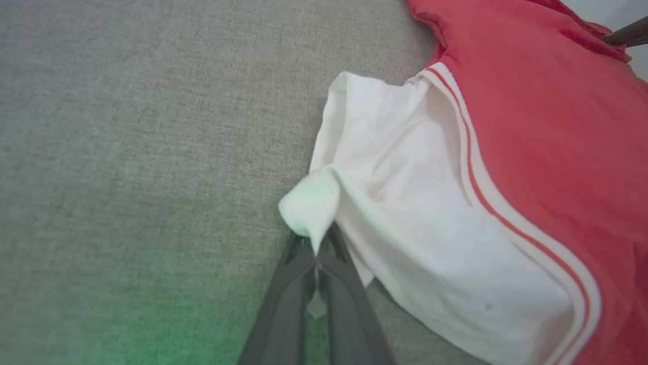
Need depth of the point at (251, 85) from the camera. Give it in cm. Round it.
13cm

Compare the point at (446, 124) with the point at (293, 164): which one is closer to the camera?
The point at (293, 164)

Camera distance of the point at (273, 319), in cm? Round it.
6cm

